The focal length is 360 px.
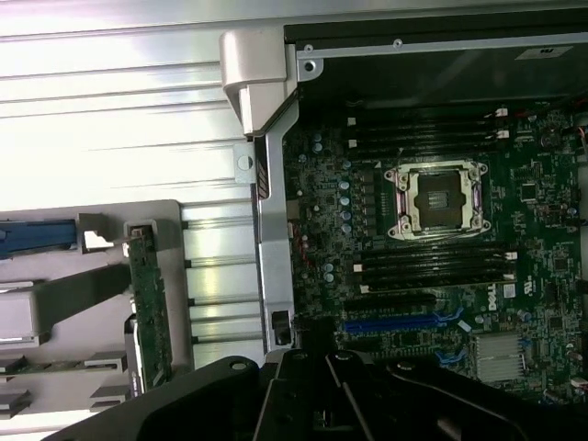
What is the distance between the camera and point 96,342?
1.198 ft

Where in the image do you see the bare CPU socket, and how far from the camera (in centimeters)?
(437, 198), 35.0 centimeters

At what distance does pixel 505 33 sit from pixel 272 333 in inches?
8.50

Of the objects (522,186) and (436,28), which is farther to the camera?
(522,186)

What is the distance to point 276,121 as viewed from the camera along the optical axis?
215 millimetres

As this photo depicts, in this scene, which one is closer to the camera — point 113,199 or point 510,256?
point 510,256

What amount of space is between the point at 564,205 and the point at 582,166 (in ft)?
0.16

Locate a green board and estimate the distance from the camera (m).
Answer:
(148,311), 0.306 m

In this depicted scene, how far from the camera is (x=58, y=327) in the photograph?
36.4 cm

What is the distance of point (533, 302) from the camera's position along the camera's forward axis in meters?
0.36

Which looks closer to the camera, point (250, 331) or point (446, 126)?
point (446, 126)

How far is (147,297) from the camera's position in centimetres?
30.7

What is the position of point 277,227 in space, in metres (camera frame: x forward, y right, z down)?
(0.208, -0.009, 0.001)

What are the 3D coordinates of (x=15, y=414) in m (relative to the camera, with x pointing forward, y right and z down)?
(0.349, -0.271, 0.185)

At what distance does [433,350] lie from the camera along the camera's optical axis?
1.173ft

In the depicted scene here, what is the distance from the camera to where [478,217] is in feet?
1.15

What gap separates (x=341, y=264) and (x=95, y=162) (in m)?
0.27

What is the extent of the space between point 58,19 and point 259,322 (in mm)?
366

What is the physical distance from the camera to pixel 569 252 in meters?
0.36
